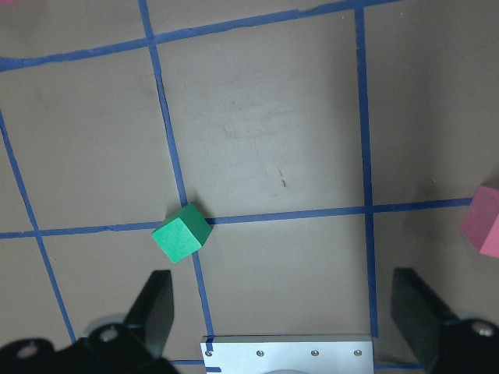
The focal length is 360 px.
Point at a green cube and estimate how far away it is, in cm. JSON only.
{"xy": [184, 231], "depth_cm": 44.6}
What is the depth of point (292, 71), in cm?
41.8
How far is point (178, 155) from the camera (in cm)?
47.2
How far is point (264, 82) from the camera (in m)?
0.43
